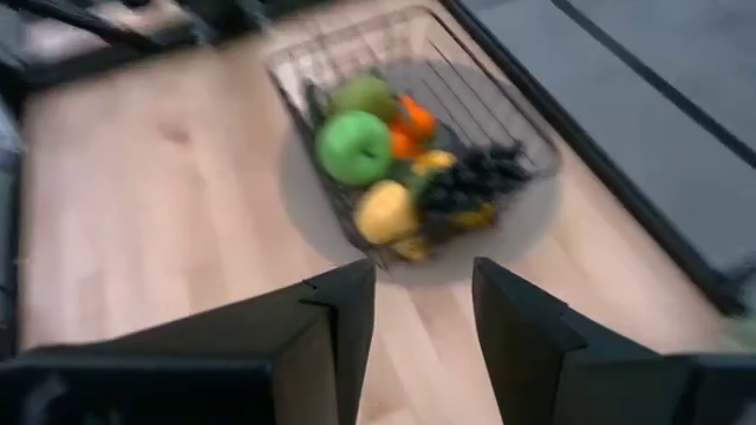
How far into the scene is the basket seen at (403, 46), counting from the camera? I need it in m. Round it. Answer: 0.61
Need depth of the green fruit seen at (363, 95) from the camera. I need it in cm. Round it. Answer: 45
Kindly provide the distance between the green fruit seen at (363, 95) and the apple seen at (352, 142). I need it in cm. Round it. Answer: 8
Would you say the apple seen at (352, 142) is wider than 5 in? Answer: no
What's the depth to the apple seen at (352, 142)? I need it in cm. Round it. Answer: 40
